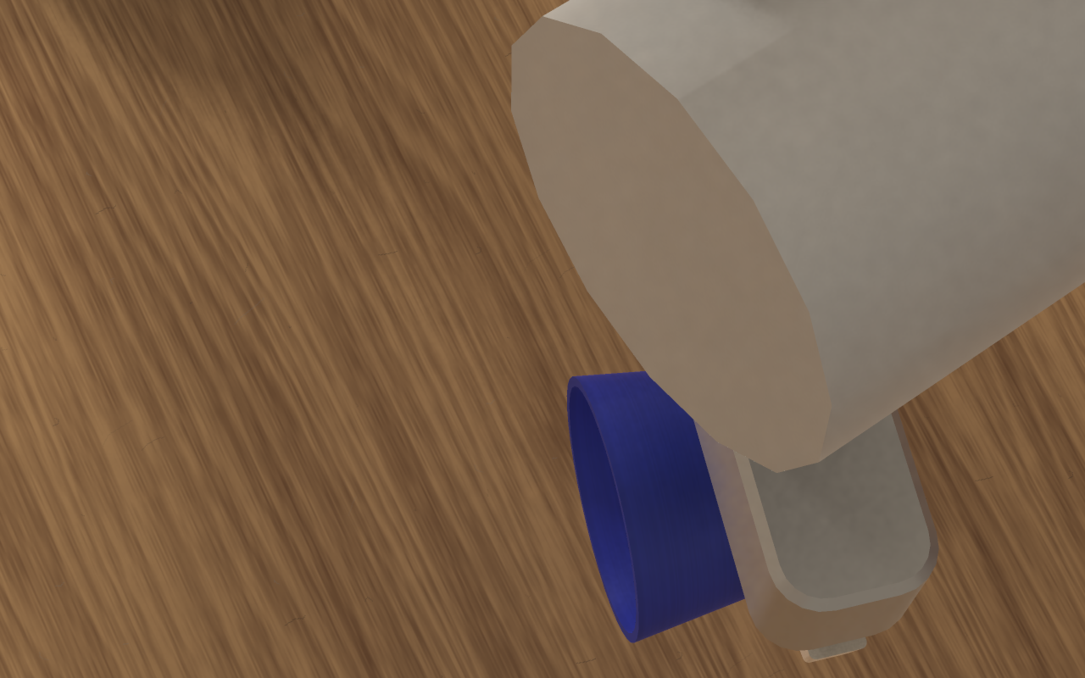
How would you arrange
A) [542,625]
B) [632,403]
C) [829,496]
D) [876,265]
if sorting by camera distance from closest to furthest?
[876,265]
[829,496]
[632,403]
[542,625]

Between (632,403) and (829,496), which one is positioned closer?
(829,496)

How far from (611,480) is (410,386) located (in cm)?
11.1

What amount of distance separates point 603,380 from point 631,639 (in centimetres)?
8.0

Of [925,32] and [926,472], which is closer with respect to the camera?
[925,32]

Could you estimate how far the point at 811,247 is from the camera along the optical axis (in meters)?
0.500

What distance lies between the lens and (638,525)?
2.485ft

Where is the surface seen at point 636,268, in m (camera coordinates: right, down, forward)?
(0.020, -0.015, 0.566)

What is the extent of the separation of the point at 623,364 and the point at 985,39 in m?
0.429

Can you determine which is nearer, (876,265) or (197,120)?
(876,265)

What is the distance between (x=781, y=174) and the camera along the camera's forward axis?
1.632 feet

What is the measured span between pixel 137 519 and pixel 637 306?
14.01 inches

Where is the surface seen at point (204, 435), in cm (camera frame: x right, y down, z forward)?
(-11.6, 3.3, 90.1)

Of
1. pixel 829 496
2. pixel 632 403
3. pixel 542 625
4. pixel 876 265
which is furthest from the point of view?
pixel 542 625

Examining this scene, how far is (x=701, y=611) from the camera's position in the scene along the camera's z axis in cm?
78.5

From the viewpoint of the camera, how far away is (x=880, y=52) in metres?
0.509

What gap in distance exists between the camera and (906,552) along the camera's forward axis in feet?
2.210

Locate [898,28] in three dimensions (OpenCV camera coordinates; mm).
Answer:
(69, -61, 511)

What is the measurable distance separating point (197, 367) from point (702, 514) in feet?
0.737

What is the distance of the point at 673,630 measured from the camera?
904 mm

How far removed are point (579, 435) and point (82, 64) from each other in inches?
9.61

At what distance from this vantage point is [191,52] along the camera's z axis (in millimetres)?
946

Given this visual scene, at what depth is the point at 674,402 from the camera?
775 millimetres
